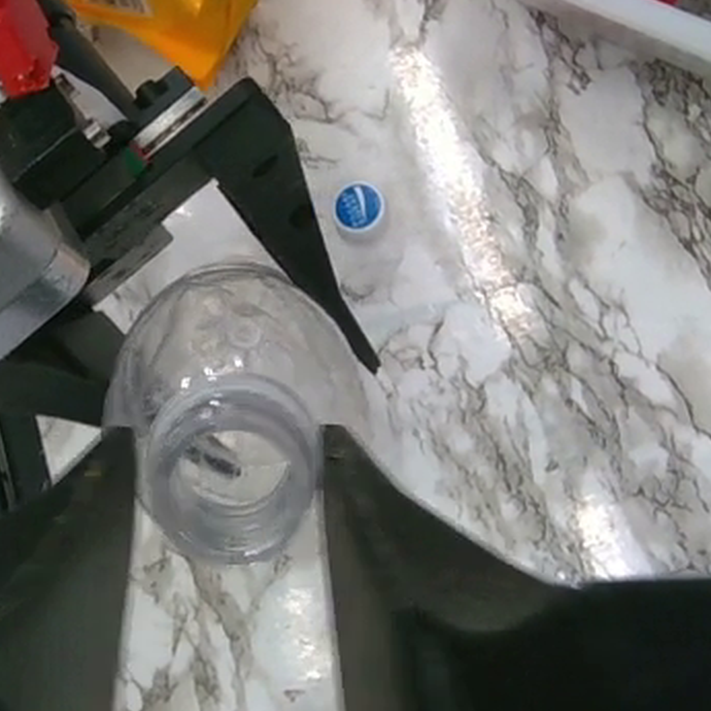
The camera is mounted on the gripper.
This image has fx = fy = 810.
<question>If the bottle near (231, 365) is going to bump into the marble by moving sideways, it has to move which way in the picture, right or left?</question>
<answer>right</answer>
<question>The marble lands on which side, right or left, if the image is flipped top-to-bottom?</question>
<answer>right</answer>
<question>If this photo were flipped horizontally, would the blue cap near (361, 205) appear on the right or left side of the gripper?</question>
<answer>left</answer>
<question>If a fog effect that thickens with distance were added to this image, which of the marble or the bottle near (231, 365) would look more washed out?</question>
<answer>the marble</answer>
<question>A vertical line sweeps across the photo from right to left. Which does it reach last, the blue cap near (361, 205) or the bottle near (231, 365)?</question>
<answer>the bottle</answer>
